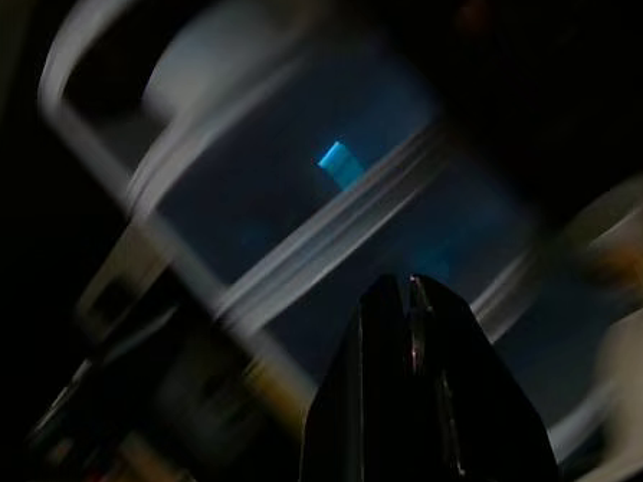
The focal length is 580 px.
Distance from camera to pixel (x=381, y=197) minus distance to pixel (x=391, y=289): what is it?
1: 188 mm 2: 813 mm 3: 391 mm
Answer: 3
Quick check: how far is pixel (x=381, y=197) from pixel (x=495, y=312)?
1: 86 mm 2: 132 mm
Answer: 2
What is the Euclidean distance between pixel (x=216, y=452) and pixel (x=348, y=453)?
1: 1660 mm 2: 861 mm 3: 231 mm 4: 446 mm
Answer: 2
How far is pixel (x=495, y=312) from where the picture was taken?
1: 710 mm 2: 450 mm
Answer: 2
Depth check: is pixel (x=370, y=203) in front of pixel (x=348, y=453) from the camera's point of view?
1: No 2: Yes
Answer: 1
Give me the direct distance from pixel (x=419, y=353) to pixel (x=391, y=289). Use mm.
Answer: 17 mm
